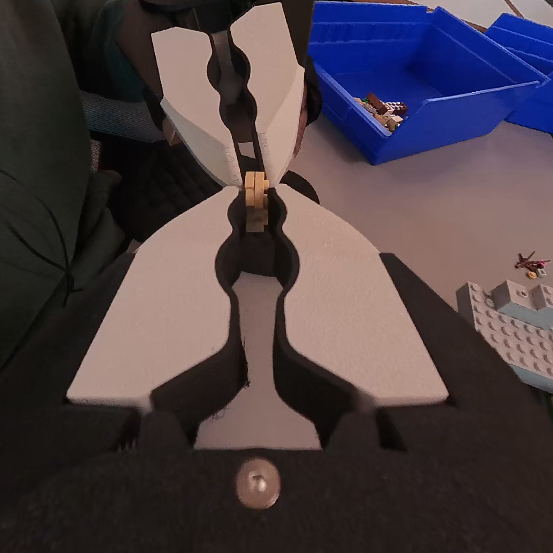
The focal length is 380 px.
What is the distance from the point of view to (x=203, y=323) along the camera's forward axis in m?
0.078

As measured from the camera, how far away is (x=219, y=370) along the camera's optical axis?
73 mm

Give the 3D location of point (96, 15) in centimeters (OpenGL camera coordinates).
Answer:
(-15.8, 22.9, -29.1)

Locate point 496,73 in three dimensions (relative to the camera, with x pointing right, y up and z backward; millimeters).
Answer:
(324, 304, -537)

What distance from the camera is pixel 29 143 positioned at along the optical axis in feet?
0.705

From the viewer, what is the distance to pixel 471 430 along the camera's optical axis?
65 millimetres

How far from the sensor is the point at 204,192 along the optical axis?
1.073 feet

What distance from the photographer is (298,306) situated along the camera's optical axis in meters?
0.083

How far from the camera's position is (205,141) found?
0.146m

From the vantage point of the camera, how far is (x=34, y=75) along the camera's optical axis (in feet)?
0.718

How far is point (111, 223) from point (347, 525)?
0.944 ft

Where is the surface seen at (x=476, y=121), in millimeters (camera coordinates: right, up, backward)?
(263, 210, -491)

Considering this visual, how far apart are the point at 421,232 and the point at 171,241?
0.364 meters

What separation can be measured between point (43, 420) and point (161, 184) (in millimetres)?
283

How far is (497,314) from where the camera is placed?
24.2 cm

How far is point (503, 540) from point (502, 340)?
20.5cm
